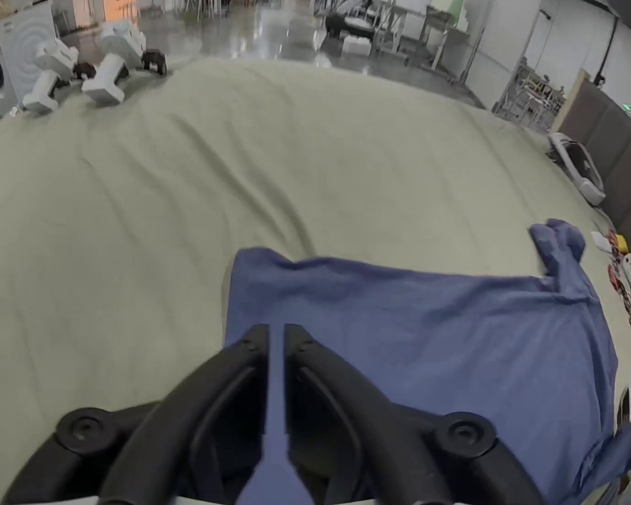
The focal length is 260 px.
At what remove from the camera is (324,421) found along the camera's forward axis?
0.235 ft

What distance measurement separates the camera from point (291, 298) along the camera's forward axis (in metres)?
0.227

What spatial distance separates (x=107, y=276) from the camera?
193mm

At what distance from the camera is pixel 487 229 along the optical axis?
343 millimetres

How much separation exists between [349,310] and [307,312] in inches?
1.53

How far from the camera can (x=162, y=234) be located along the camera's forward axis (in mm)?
231

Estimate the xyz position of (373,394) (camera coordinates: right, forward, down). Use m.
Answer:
(0.018, 0.070, 0.042)

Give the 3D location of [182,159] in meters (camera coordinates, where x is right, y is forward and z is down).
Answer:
(-0.175, 0.297, -0.120)

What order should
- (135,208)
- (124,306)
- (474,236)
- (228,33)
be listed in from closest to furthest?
(124,306)
(135,208)
(474,236)
(228,33)

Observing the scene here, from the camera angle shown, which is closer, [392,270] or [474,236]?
[392,270]

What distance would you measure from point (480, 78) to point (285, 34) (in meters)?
2.656

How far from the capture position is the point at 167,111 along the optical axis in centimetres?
35.9

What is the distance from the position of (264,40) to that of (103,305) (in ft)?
11.617

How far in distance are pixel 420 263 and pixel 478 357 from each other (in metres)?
0.124

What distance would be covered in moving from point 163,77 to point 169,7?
6282mm

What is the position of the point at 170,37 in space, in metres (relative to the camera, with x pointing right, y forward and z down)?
(-1.932, 2.333, -2.934)

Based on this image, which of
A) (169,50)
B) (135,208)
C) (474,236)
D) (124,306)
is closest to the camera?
(124,306)

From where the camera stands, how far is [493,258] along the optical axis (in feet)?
1.024

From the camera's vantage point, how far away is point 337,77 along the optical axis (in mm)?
569

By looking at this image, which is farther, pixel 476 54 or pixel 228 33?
pixel 228 33

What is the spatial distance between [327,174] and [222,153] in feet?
0.476

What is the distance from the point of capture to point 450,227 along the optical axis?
325 mm

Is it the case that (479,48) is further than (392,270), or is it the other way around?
(479,48)
